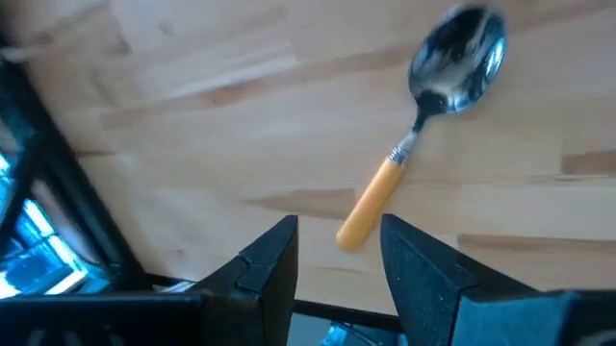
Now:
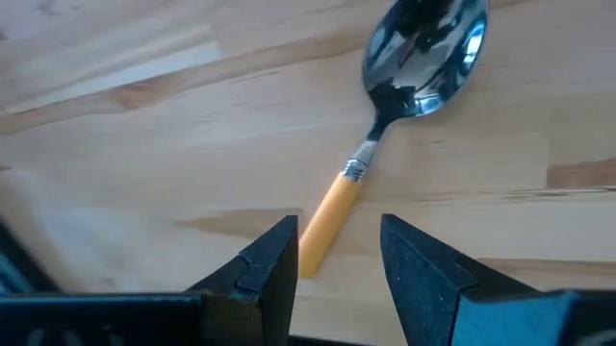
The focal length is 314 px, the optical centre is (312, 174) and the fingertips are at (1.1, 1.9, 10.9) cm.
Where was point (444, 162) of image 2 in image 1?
[472, 150]
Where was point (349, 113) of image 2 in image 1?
[396, 111]
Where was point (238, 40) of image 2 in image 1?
[312, 53]
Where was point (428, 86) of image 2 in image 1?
[460, 90]
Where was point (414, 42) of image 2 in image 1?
[449, 56]
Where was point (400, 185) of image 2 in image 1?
[436, 169]
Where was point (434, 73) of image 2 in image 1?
[464, 80]
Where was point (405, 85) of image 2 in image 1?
[442, 88]
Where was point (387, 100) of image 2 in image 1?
[427, 100]
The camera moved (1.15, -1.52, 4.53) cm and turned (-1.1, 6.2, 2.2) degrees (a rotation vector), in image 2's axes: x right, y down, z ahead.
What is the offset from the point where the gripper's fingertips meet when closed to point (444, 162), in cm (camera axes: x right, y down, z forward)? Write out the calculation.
Match in image 1: (472, 150)
Lens distortion: small
Corrected for the turn = (472, 150) rotated by (1.1, -6.2, -2.2) degrees = (430, 140)
Disparity in y = 140 - 162 = -22 px
Pixels from centre = 140 - 174 = -34 px
Depth = (focal length * move down - pixels from centre * move ahead) / disparity = (314 * (-1.52) - (-34) * 4.53) / (-22) = (-477.28 - (-154.02)) / (-22) = -323.26 / (-22) = 14.7 cm
Right of the camera = (x - centre x) * depth / focal length = (444 - 312) * 14.7 / 314 = 6.2 cm
Down from the camera = (y - centre y) * depth / focal length = (162 - 174) * 14.7 / 314 = -0.6 cm
From the fingertips = (right, down, depth) - fingertips = (6.2, -0.6, 14.7) - (1.1, 1.9, 10.9) = (5.1, -2.5, 3.8) cm
Between the fingers? no
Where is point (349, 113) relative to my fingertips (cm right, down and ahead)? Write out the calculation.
Match in image 1: (396, 111)
Lens distortion: small
Corrected for the turn = (396, 111) rotated by (1.1, -6.2, -2.2) degrees = (358, 104)
Disparity in x = 358 - 349 = 9 px, too small to triangulate
Estimated depth ~ 15.6 cm
Right of the camera = (x - centre x) * depth / focal length = (349 - 312) * 15.6 / 314 = 1.8 cm
Down from the camera = (y - centre y) * depth / focal length = (113 - 174) * 15.6 / 314 = -3.0 cm
From the fingertips = (right, down, depth) - fingertips = (1.8, -3.0, 15.6) - (1.1, 1.9, 10.9) = (0.7, -4.9, 4.7) cm
Between the fingers? no
